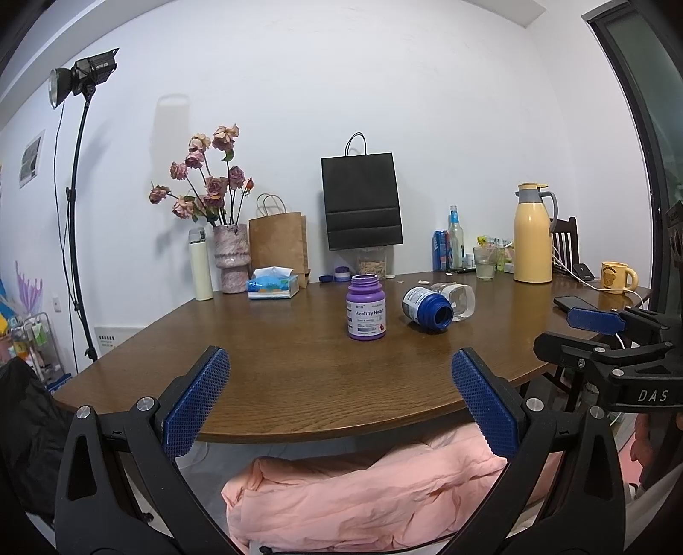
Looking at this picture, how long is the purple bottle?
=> Around 105mm
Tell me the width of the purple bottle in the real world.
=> Around 61mm
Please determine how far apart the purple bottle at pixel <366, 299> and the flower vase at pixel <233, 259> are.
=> Around 605mm
